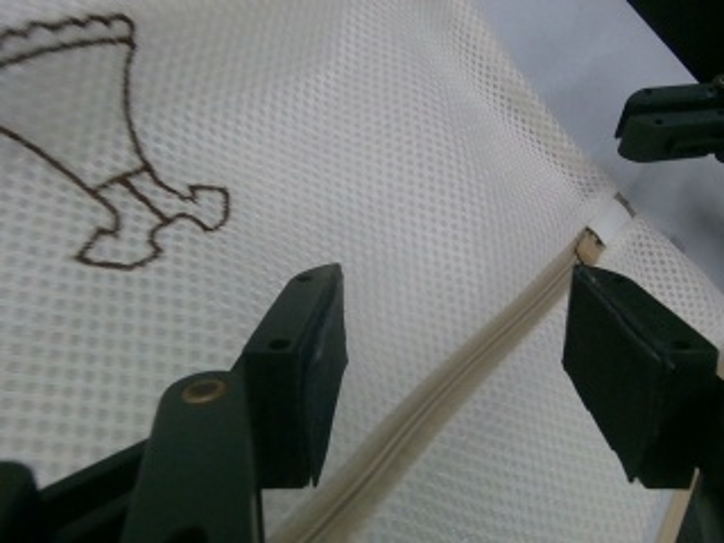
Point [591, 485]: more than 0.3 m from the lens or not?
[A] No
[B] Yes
[A] No
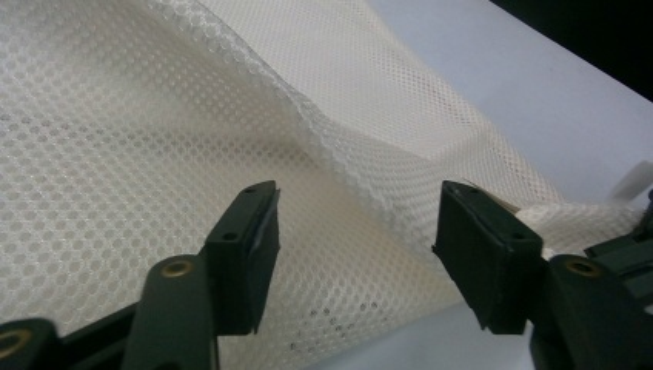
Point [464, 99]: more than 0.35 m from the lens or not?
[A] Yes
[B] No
[B] No
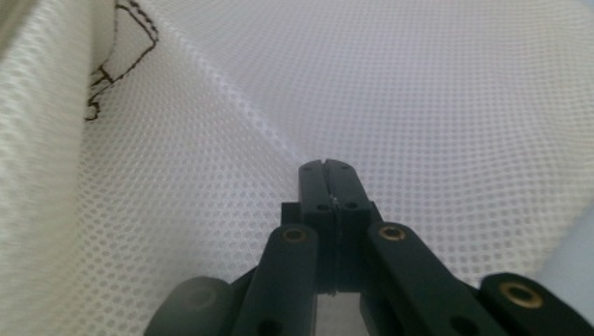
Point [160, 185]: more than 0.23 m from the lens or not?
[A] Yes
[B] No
[B] No
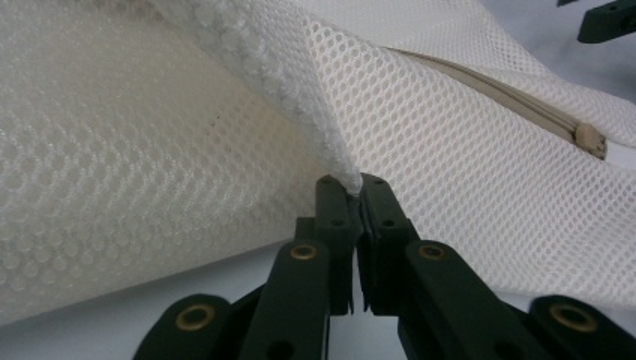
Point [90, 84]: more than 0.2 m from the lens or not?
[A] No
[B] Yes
[A] No
